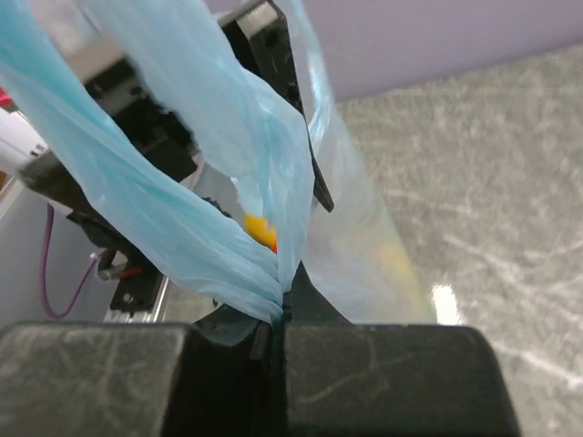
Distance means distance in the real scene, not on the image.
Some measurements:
**Question:** How much distance lies between pixel (35, 214) and pixel (560, 337), point to point?
**Answer:** 90.9cm

**Question:** For this image, determine the depth of pixel (516, 262).
**Answer:** 37.1cm

**Question:** How far is pixel (560, 337) beyond pixel (413, 326) as seen from the camera?
**Answer:** 28.5cm

**Question:** Work out how far pixel (392, 52) is from the camera's viewpoint.
**Answer:** 58.0cm

